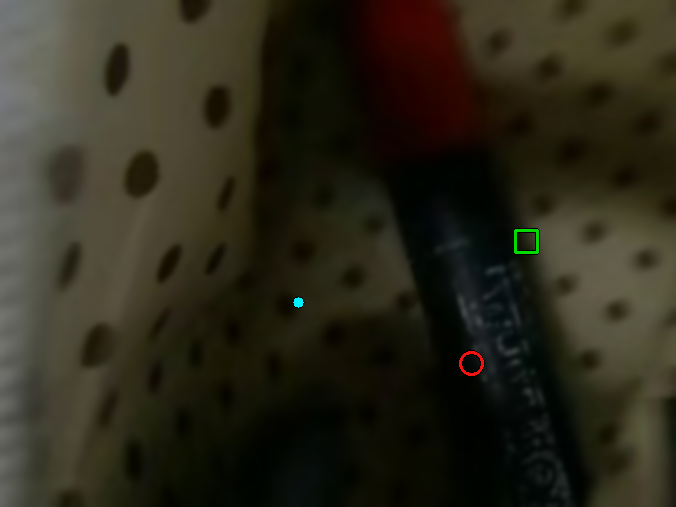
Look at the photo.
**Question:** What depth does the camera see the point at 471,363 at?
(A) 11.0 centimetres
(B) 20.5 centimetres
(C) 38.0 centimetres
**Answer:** A

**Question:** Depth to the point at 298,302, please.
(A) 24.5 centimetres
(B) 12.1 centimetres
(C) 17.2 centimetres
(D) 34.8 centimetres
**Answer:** B

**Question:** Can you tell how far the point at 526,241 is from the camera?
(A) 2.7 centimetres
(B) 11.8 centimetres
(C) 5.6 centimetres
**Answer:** B

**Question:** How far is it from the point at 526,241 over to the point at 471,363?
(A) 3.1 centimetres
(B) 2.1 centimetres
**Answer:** B

